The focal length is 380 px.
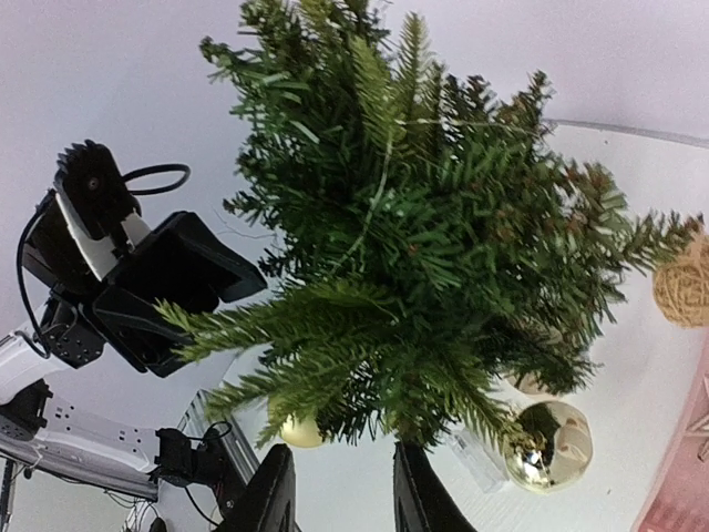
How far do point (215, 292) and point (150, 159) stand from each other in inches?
17.80

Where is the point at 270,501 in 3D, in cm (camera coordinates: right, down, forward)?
(-1.6, 5.0, 6.9)

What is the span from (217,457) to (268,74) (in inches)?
26.45

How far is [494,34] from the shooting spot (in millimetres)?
433

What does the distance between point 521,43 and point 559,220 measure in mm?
459

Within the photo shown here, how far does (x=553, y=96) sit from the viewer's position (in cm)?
46.7

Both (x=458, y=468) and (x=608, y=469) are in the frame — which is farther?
(x=458, y=468)

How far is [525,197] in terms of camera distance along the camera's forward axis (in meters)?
0.108

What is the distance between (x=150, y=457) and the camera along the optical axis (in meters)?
0.486

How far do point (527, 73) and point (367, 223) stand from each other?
18.66 inches

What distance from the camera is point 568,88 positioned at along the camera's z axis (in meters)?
0.430

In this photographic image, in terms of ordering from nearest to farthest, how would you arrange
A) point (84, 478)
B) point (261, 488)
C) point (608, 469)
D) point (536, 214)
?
point (261, 488) < point (536, 214) < point (608, 469) < point (84, 478)

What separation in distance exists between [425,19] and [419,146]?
0.475 metres

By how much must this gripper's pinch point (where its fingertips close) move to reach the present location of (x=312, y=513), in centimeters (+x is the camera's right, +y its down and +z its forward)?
(-4.7, 29.4, 36.3)

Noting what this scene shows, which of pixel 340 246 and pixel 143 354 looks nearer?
pixel 340 246

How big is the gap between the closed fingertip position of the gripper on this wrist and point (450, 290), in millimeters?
72

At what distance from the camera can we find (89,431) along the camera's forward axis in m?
0.429

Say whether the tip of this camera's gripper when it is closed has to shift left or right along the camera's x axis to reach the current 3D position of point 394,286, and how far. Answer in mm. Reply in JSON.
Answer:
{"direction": "right", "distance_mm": 20}

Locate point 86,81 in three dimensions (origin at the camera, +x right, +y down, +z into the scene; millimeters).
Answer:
(-422, -301, 468)

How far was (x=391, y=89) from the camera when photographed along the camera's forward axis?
130 millimetres

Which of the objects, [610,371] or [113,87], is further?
[113,87]

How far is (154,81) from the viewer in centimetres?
53.1

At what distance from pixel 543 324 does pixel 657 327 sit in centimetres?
28.9

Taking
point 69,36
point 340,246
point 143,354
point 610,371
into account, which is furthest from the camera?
point 69,36

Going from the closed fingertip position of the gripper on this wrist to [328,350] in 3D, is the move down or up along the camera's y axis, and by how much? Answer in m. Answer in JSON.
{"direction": "up", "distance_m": 0.023}

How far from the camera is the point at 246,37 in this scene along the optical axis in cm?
58.7

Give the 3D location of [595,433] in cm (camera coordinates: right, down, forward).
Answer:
(23.9, 16.1, 28.9)
